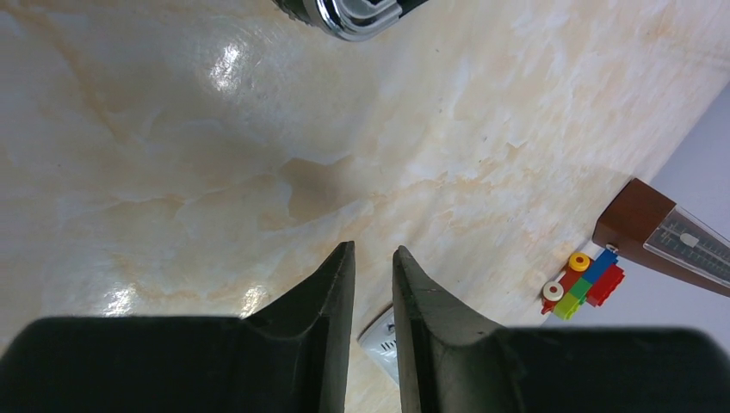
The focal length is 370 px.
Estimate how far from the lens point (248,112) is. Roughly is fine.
Along the camera's viewing axis, point (248,112) is 108 mm out.
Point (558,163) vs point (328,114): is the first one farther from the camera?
Yes.
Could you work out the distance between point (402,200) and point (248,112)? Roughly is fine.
Measured point to point, point (402,200) and point (248,112) are 96 mm apart.
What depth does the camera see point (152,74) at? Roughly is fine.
Point (152,74) is at a depth of 87 mm.
